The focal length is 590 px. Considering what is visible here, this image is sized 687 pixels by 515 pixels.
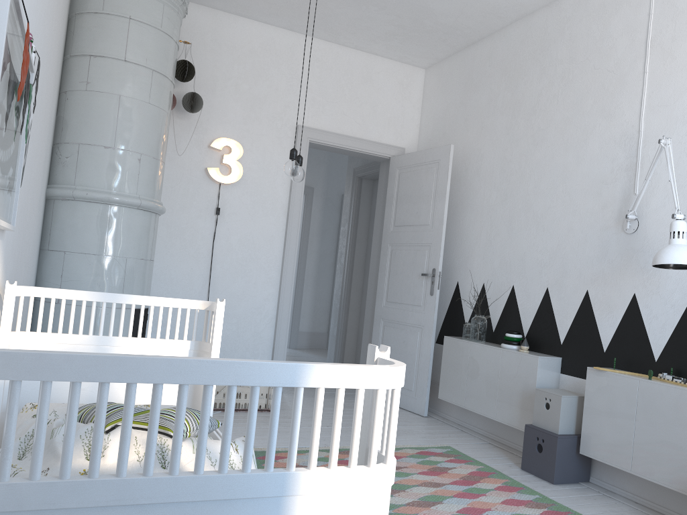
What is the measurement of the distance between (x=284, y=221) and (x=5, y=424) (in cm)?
420

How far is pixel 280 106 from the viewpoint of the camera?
15.7 ft

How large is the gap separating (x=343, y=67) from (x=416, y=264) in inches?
70.7

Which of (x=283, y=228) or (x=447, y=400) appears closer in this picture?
(x=447, y=400)

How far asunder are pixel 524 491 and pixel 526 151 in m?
2.20

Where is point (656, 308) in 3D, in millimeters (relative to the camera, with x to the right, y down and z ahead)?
(1577, 234, 2997)

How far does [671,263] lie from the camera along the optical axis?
2589mm

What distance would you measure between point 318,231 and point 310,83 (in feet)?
11.1

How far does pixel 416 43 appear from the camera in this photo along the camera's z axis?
482 centimetres

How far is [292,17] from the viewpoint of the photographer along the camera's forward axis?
15.0ft

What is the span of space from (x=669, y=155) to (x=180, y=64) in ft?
10.4

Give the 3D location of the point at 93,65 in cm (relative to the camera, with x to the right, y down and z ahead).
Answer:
(-153, -121, 365)

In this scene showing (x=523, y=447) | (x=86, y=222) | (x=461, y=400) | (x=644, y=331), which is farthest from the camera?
(x=461, y=400)

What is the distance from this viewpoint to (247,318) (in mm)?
4707

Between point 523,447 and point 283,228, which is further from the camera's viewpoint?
point 283,228

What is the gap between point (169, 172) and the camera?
4449 millimetres

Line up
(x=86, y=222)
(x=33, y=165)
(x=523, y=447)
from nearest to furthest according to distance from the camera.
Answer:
(x=33, y=165) → (x=523, y=447) → (x=86, y=222)

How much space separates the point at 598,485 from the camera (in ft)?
10.3

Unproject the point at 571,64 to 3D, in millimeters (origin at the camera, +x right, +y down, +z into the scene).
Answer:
(1427, -1235, 3716)

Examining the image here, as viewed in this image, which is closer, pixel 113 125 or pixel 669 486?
pixel 669 486

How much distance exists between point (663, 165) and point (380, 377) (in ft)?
9.17

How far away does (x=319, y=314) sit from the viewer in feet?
26.9

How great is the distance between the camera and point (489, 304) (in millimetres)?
4186
